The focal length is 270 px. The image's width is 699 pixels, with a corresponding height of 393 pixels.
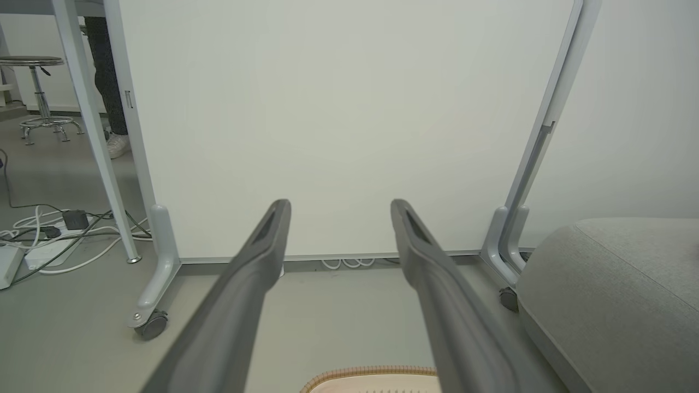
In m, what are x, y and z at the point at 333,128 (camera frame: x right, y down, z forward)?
(-0.032, -0.139, 0.631)

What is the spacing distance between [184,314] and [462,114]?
848 mm

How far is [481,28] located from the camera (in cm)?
58.2

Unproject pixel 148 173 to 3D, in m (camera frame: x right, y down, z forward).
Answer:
(-0.462, -0.032, 0.613)

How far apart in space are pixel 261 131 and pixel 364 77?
0.260m

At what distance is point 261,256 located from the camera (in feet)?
0.257

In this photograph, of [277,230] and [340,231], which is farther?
[340,231]

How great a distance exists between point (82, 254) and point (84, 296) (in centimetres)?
21.0

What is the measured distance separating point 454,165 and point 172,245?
77.2 cm

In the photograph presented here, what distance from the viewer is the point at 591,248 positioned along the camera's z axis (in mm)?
490

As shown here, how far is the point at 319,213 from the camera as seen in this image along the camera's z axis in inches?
28.38

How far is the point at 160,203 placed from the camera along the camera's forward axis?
0.648m

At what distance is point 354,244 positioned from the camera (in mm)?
783

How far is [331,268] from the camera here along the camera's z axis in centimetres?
84.4

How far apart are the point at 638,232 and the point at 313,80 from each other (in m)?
0.710

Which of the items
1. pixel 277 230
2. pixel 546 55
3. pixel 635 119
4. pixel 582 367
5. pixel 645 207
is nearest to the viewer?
pixel 277 230

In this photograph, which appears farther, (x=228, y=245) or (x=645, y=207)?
(x=645, y=207)

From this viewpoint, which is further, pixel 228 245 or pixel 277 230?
pixel 228 245

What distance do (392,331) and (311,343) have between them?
0.662ft

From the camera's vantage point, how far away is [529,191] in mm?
806

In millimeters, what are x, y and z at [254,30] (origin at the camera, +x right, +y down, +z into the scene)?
(-183, -312, 525)

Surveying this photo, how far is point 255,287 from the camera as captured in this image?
7.4 centimetres

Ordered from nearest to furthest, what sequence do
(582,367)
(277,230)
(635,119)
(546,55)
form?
(277,230), (582,367), (546,55), (635,119)
